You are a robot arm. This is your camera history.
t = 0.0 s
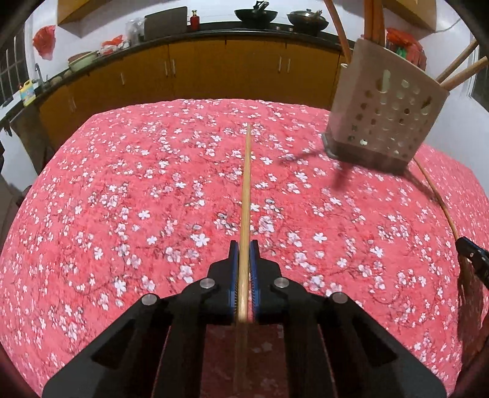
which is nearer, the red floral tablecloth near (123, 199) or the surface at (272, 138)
the red floral tablecloth near (123, 199)

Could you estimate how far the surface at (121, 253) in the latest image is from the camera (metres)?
0.122m

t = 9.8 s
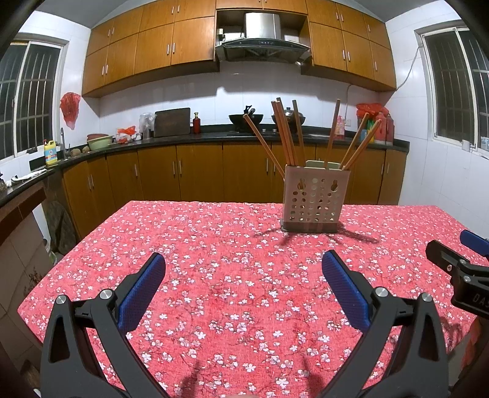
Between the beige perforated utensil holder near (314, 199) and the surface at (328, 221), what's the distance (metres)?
0.066m

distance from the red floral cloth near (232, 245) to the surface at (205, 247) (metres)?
0.051m

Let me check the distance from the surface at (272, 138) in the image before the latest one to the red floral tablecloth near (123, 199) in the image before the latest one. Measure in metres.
0.183m

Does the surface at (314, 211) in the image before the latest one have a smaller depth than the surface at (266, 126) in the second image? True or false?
true

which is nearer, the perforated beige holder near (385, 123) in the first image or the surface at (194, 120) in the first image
the perforated beige holder near (385, 123) in the first image

